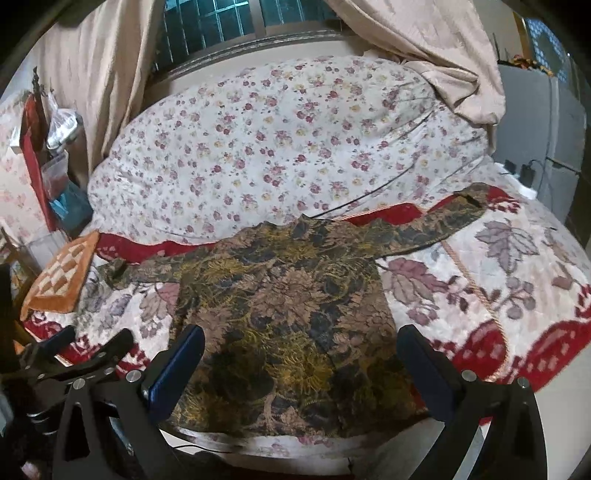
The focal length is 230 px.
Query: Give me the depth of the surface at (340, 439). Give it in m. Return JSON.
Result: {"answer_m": 0.251}
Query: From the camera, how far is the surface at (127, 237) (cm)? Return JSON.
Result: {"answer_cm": 71.8}
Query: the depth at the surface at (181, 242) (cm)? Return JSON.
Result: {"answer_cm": 70.6}
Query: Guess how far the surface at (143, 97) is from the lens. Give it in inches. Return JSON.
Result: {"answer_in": 26.7}
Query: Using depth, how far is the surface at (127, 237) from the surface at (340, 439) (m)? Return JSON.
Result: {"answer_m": 0.938}
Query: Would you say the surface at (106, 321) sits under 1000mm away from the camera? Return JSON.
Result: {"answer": true}
